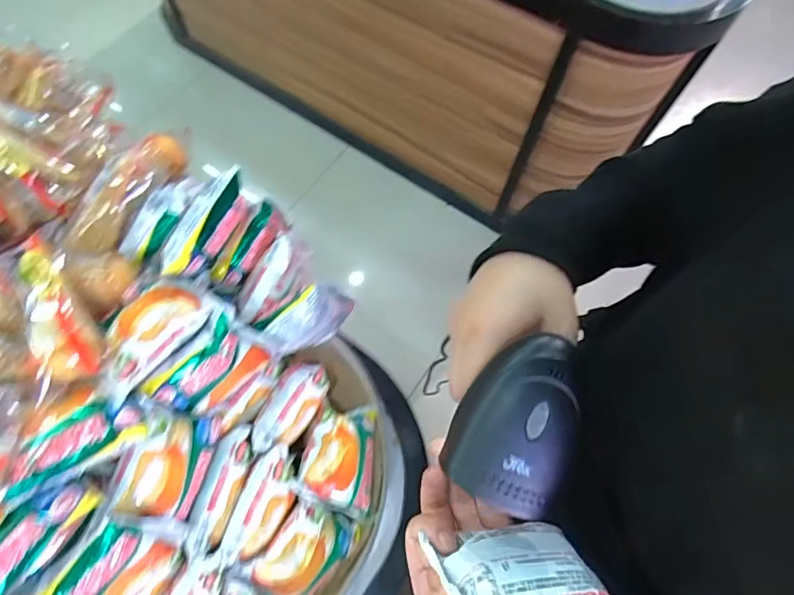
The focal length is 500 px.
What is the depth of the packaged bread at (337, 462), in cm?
43.7
